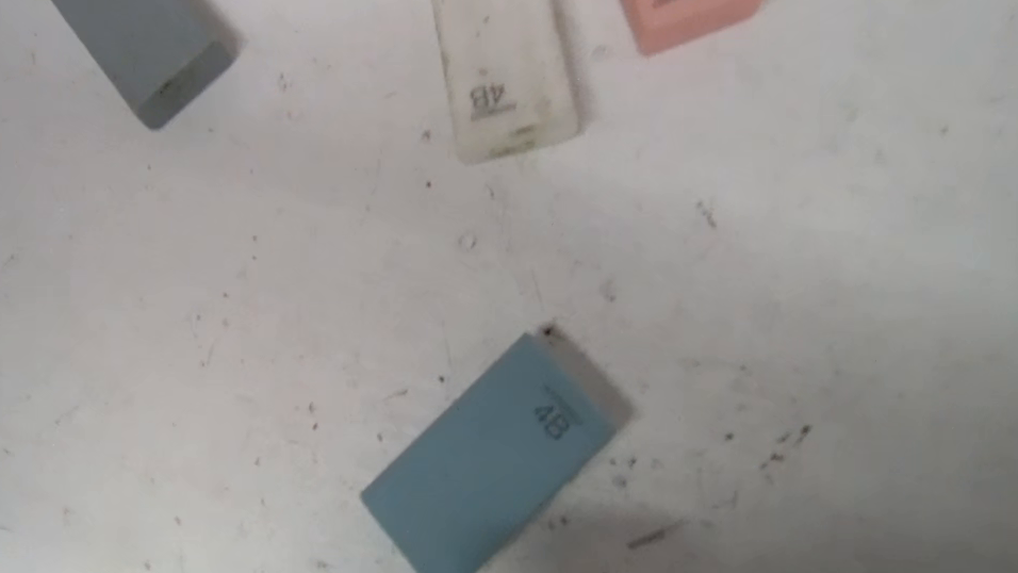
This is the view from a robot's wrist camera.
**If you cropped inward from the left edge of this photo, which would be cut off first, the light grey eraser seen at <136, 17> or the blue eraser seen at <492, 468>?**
The light grey eraser.

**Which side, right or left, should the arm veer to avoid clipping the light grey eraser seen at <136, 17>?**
Right.

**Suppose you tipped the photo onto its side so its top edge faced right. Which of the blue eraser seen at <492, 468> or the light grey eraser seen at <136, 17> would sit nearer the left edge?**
The blue eraser.

